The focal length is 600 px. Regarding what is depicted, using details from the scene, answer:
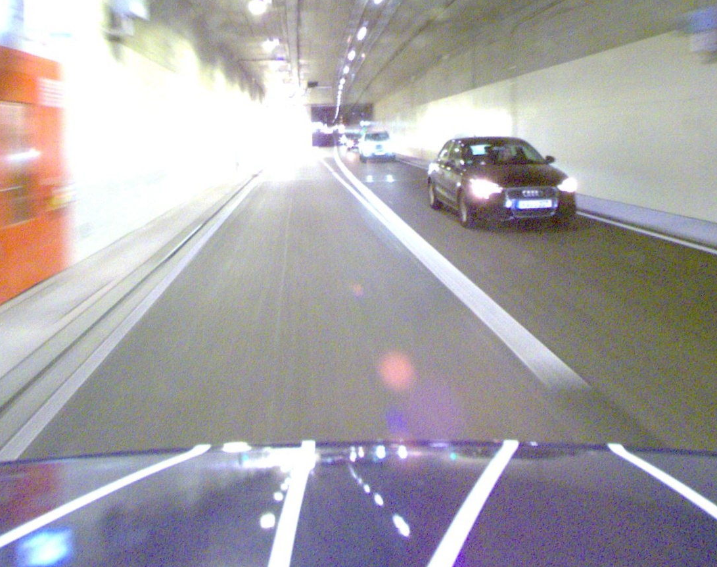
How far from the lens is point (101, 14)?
24.6 ft

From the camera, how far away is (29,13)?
512 cm

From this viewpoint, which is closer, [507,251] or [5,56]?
[5,56]

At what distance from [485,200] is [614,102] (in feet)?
13.9

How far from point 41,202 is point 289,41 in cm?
1504

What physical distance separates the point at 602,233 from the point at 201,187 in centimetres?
1096

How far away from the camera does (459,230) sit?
994cm

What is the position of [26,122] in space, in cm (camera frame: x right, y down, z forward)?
(-338, -159, 563)

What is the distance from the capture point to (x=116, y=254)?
8507mm

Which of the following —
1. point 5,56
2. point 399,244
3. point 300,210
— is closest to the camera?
point 5,56

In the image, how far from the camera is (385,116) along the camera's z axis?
183 feet

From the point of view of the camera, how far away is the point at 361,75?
34435 millimetres

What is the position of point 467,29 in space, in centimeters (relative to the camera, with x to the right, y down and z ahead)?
(365, -834, 1891)

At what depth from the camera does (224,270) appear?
7.64 m

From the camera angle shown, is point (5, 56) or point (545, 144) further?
point (545, 144)

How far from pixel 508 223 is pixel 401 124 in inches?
1322

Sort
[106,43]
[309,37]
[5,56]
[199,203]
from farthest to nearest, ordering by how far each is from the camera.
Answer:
[309,37]
[199,203]
[106,43]
[5,56]

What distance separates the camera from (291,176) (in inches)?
909

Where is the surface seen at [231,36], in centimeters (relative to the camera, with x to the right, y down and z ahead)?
(-427, -815, 1861)

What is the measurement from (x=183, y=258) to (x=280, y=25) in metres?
11.3

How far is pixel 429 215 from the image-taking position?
38.6ft

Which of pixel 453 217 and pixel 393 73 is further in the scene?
pixel 393 73

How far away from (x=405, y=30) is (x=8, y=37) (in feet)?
51.5
